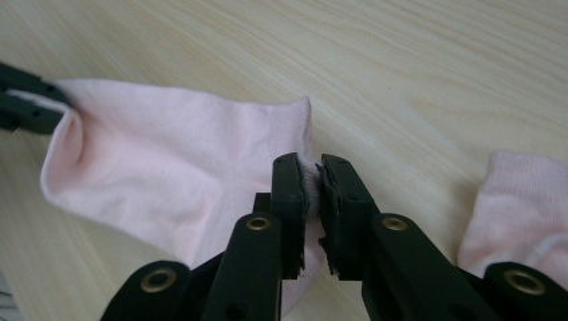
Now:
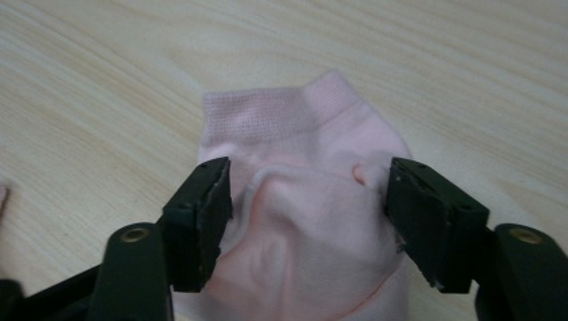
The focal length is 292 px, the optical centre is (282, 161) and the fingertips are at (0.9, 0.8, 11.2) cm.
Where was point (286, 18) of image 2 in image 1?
[526, 86]
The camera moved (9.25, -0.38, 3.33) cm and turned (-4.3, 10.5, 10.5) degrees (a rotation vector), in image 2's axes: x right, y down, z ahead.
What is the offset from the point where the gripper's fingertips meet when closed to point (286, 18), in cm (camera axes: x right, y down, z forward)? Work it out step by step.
Match in image 1: (526, 86)
Lens distortion: small
Corrected for the turn = (526, 86) rotated by (4.3, -10.5, -10.5) degrees = (434, 38)
Disparity in x = 434 − 286 = 148 px
Pixels from centre = 434 − 282 = 152 px
Depth = (focal length × move right − pixels from centre × move ahead) / disparity = (292 × 9.25 − 152 × 3.33) / 148 = (2701 − 506.16) / 148 = 2194.84 / 148 = 14.8 cm
Right of the camera = (x − centre x) × depth / focal length = (286 − 282) × 14.8 / 292 = 0.2 cm
Down from the camera = (y − centre y) × depth / focal length = (18 − 161) × 14.8 / 292 = -7.2 cm
Offset = (right, down, depth) − fingertips = (0.2, -7.2, 14.8) − (0.9, 0.8, 11.2) = (-0.7, -8.0, 3.6) cm
Between the fingers? no
